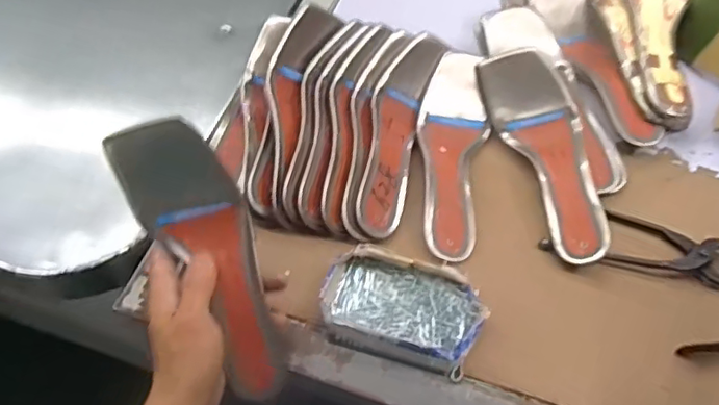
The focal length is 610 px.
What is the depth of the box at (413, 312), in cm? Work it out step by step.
Edges: (322, 283), (479, 333)
True span ≈ 13.7 cm
Span in pixels = √((479 - 322)² + (333 - 283)²) = 165 px
Depth = focal length · true span / span in pixels = 610 · 13.7 / 165 = 50.6 cm
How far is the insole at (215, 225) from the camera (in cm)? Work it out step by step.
Edges: (134, 125), (281, 386)
True span ≈ 23.1 cm
Span in pixels = √((281 - 134)² + (386 - 125)²) = 300 px
Depth = focal length · true span / span in pixels = 610 · 23.1 / 300 = 47.0 cm
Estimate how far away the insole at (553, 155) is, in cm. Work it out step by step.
Edges: (503, 54), (599, 260)
True span ≈ 21.9 cm
Span in pixels = √((599 - 503)² + (260 - 54)²) = 227 px
Depth = focal length · true span / span in pixels = 610 · 21.9 / 227 = 58.9 cm
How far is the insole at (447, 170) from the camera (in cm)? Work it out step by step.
Edges: (453, 51), (453, 263)
True span ≈ 20.7 cm
Span in pixels = 263 - 51 = 212 px
Depth = focal length · true span / span in pixels = 610 · 20.7 / 212 = 59.6 cm
